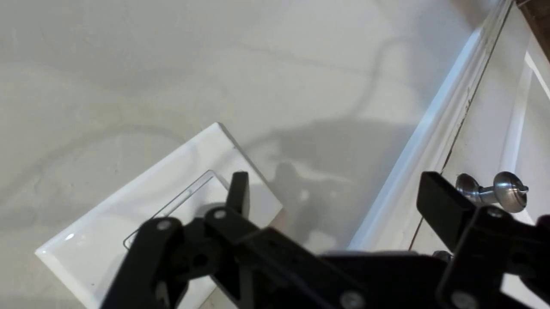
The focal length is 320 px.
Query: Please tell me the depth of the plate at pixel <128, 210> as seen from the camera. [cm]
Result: It's roughly 17.4 centimeters from the lens.
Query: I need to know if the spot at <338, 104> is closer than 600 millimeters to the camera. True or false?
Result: True
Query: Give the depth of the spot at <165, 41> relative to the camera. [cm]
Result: I'd estimate 22.0 centimeters.
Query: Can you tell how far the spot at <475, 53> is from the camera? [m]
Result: 0.563 meters, roughly.
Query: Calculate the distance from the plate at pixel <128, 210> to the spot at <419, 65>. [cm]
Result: About 42.0 centimeters.
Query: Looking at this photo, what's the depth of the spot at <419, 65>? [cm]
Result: Approximately 44.3 centimeters.
